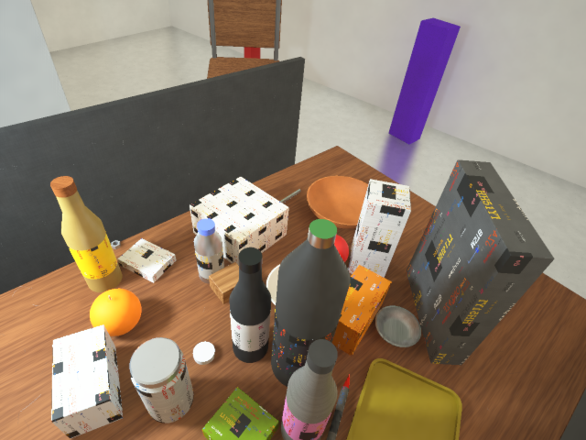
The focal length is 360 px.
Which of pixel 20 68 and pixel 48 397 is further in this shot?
pixel 20 68

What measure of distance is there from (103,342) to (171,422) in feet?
0.492

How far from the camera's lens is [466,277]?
52.0 cm

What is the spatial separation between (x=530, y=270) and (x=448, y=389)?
0.249 meters

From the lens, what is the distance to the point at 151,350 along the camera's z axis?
1.503ft

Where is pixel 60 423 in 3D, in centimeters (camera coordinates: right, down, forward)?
(-29.5, 25.9, 46.0)

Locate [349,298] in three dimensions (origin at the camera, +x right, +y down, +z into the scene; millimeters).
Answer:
(95, 132, 610)

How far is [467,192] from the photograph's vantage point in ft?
1.753

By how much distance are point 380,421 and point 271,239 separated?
38.7cm

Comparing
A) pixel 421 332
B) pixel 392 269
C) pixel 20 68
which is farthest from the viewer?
pixel 20 68

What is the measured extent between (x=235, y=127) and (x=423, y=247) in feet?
2.082

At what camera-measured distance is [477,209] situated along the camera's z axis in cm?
50.4

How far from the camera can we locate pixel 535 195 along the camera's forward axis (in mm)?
2234

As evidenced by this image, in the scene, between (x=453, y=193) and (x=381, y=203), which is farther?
(x=381, y=203)

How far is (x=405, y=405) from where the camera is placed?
22.02 inches

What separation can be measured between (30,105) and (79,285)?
151.2cm

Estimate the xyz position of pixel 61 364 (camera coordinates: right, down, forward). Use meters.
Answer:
(-0.318, 0.199, 0.499)

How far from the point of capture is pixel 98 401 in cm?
46.8

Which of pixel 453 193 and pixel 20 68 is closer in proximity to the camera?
pixel 453 193

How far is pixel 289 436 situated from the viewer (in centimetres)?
48.3

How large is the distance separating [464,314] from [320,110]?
2528mm

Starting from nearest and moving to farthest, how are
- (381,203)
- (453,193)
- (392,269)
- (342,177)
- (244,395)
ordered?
(244,395), (453,193), (381,203), (392,269), (342,177)

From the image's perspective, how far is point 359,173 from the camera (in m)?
1.007
